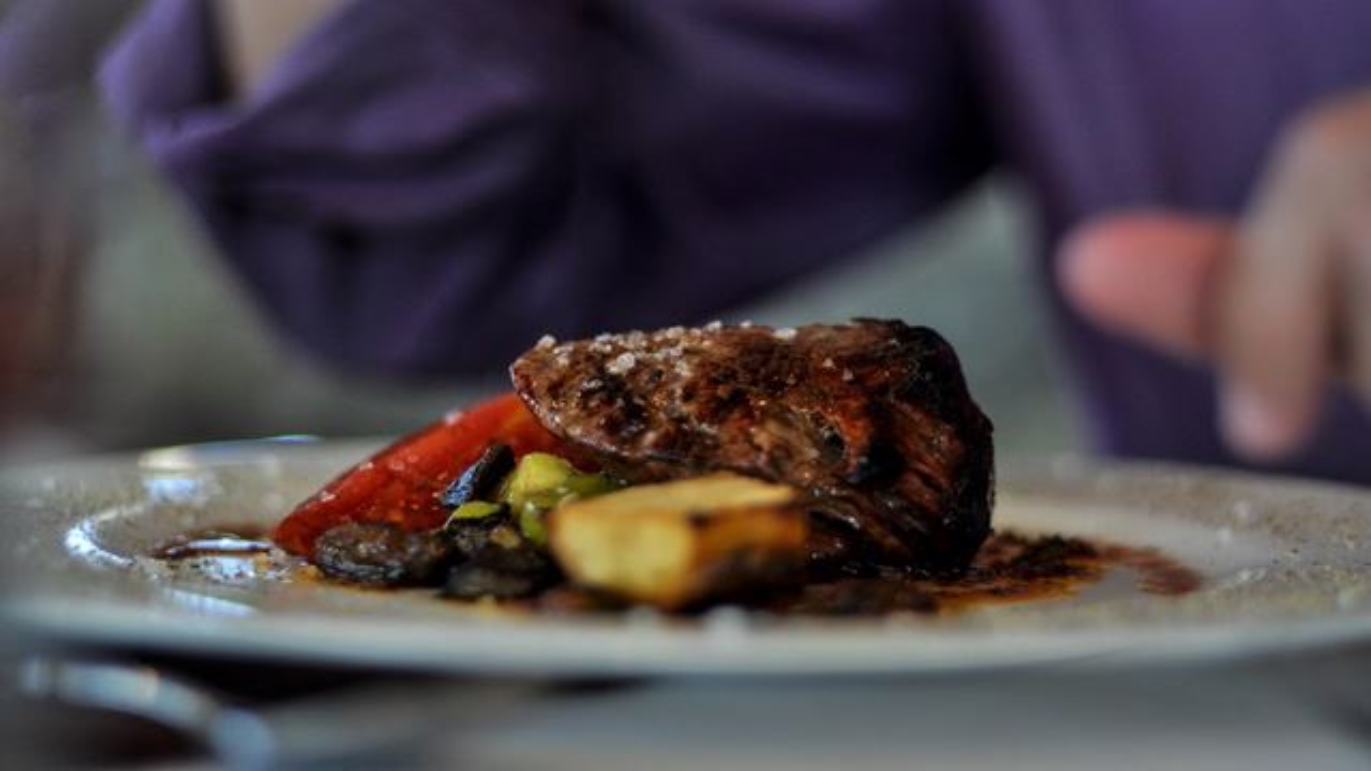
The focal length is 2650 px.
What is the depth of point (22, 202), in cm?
34.9
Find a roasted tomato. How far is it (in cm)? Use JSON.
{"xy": [414, 474], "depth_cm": 54.9}
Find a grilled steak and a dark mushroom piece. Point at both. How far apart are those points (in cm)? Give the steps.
Grilled steak: pixel (791, 427), depth ≈ 50.4 cm
Dark mushroom piece: pixel (384, 555), depth ≈ 48.9 cm
Offset in the image plane ≈ 7.9 cm
Depth offset = 50.4 - 48.9 = 1.5 cm
Distance = √(offset in the image plane² + depth offset²) = √(7.9² + 1.5²) = 8.0 cm
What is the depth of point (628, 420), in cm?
50.5
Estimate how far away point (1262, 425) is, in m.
0.62
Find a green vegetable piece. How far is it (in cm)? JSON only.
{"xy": [547, 491], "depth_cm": 51.2}
